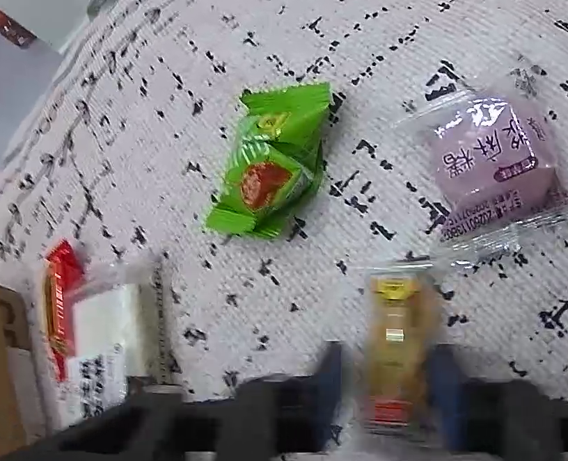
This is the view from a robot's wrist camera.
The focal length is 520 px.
The picture puts pixel (x=115, y=237) at a depth of 24.8 centimeters.
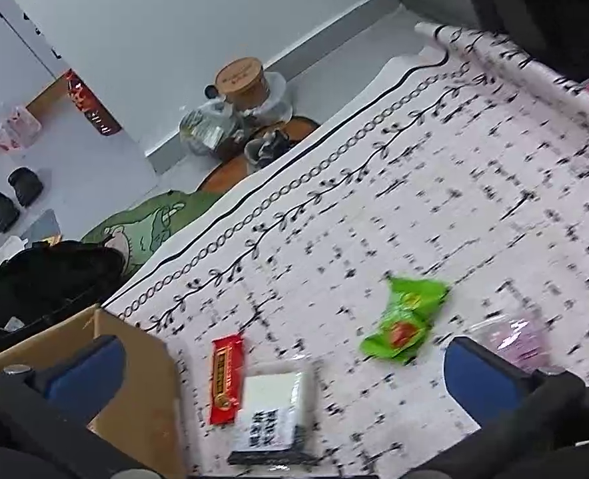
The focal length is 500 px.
The picture puts pixel (x=340, y=335) at a depth of 34.7 centimeters.
